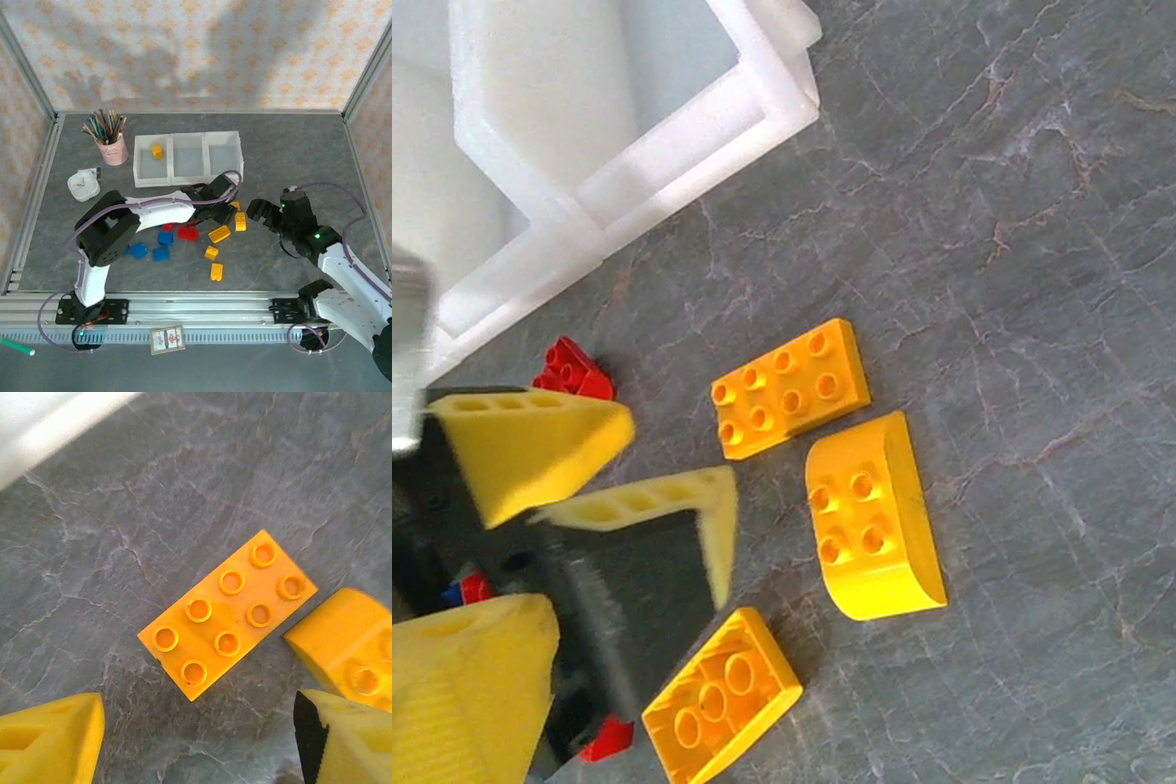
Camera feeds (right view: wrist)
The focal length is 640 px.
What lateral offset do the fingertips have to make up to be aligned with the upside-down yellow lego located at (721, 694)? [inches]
For the upside-down yellow lego located at (721, 694): 2.1 inches to the left.
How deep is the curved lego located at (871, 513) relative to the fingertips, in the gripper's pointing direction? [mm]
89 millimeters more.
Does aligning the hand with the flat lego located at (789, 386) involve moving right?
no
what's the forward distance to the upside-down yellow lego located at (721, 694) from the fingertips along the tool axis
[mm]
The upside-down yellow lego located at (721, 694) is 81 millimeters ahead.
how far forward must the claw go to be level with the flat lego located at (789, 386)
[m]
0.139 meters from the fingertips.
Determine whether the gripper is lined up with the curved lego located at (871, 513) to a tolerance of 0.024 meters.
no
